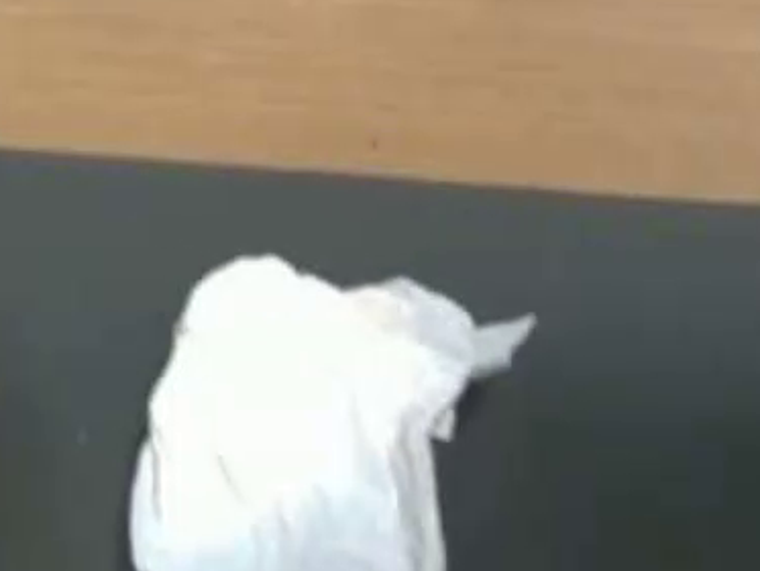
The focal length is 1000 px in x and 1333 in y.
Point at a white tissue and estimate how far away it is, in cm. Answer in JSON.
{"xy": [282, 494], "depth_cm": 22.5}
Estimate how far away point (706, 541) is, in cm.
23.2
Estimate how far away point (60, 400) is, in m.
0.255
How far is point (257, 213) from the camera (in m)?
0.311
